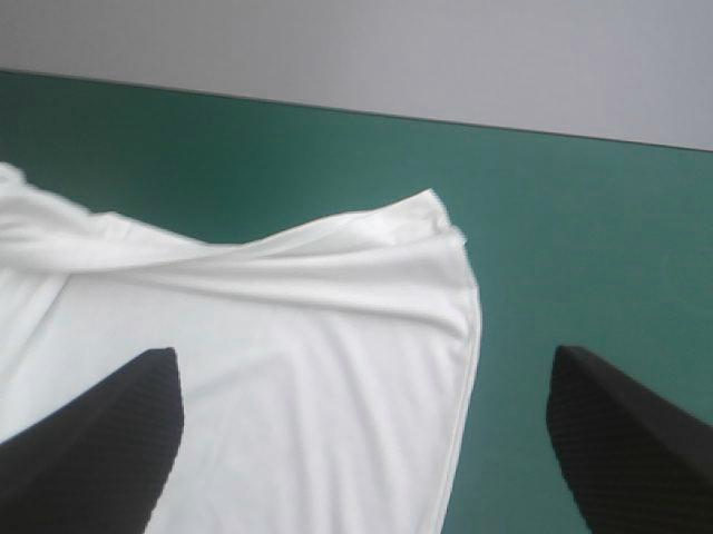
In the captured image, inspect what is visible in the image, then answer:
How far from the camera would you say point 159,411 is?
0.361ft

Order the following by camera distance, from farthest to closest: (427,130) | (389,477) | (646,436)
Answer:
1. (427,130)
2. (389,477)
3. (646,436)

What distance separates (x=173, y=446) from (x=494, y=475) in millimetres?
321

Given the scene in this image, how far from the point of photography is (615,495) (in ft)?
0.312

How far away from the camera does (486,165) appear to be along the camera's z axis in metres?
0.496

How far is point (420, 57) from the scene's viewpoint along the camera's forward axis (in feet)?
1.804

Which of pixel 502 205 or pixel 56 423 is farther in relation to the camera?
pixel 502 205

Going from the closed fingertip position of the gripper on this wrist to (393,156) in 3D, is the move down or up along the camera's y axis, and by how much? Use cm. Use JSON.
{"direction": "up", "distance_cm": 10.9}

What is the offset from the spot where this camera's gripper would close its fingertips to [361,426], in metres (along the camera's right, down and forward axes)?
(0.003, 0.100, 0.271)

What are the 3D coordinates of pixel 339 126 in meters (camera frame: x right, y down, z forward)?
(-0.015, -0.107, 0.511)

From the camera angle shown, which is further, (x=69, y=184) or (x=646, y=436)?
(x=69, y=184)

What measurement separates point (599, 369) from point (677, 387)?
0.372 m

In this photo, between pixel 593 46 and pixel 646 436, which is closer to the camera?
pixel 646 436

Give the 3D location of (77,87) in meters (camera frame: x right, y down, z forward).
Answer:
(-0.261, -0.144, 0.521)

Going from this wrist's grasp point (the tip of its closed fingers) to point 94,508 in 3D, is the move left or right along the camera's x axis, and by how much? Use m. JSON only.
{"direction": "left", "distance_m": 0.042}

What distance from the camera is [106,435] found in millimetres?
90

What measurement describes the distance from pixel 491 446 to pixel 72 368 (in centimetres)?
30.7

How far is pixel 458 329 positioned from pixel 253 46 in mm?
342

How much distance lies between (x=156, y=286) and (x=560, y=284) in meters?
0.323

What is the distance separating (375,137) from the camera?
1.661 feet

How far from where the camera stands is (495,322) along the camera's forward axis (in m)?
0.431

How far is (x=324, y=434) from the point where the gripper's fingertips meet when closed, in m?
0.289

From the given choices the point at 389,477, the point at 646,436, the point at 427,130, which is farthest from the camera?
the point at 427,130

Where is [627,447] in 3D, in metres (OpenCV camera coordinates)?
(0.044, 0.034, 0.090)

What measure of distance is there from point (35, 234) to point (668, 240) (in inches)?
20.49

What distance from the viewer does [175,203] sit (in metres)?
0.468

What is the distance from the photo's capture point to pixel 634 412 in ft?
0.294
